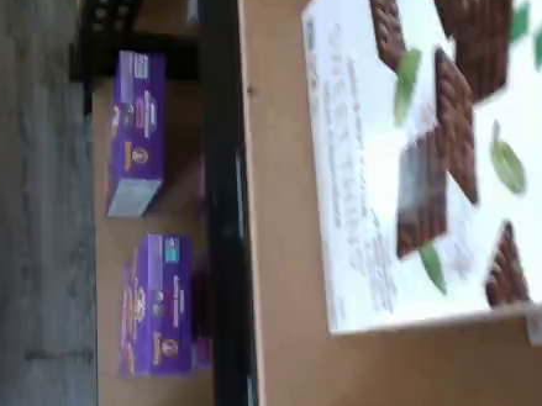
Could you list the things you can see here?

There are purple boxes, a white box with brown chocolate-like pieces pictured on it, tan boards, a black bar and bracket, and a grey floor.

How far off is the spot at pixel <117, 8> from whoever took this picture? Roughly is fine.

85 cm

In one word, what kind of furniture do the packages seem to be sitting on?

Shelf

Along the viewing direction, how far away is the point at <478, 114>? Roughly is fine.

20 cm

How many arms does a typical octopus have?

Eight arms

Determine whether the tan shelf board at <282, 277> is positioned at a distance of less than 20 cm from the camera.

No

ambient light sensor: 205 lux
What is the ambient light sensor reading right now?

The ambient light sensor reads 205 lux.

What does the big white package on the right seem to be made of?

Printed cardboard

